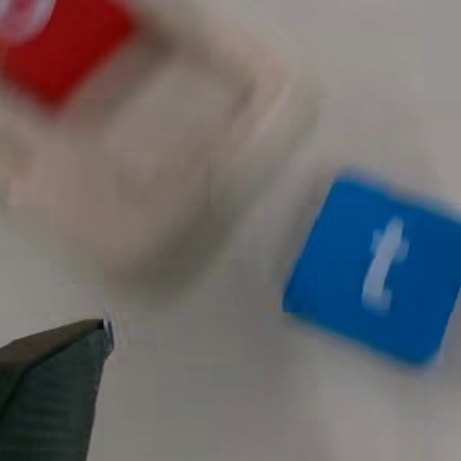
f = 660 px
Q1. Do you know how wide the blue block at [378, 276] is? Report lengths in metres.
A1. 0.035 m

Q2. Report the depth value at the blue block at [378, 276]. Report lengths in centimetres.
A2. 14.7 cm

